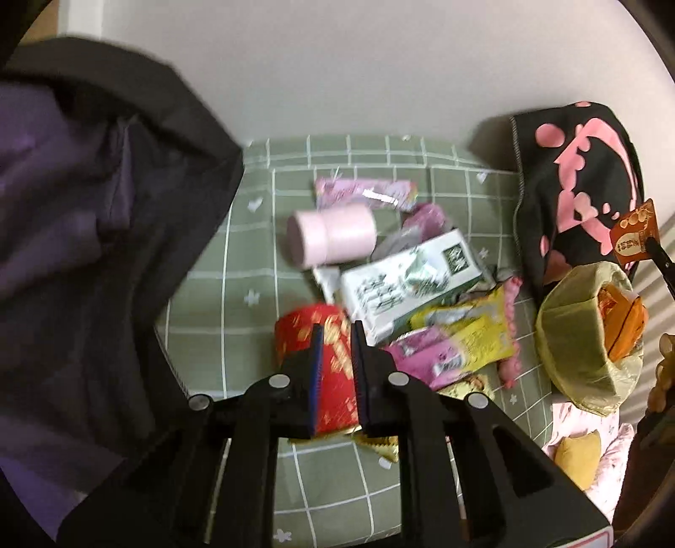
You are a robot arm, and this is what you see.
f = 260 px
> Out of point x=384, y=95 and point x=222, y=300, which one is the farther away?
point x=384, y=95
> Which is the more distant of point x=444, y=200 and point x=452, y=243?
point x=444, y=200
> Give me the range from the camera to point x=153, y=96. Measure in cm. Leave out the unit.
13.5
